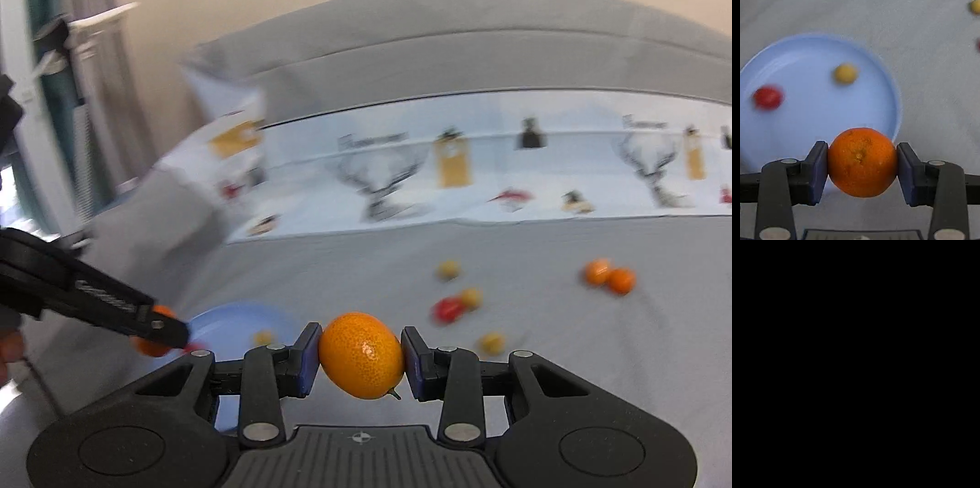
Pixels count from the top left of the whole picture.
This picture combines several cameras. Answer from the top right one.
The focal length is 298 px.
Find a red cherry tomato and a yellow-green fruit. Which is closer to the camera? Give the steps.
Red cherry tomato: pixel (768, 97), depth: about 32.4 cm
Yellow-green fruit: pixel (845, 74), depth: about 35.7 cm
Depths: 32.4 < 35.7
Answer: red cherry tomato
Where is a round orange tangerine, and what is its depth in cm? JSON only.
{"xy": [863, 162], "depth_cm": 12.7}
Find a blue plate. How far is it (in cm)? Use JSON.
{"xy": [873, 66], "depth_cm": 36.6}
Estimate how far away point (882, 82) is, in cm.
35.9
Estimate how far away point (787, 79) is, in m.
0.36
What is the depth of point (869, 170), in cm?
12.6
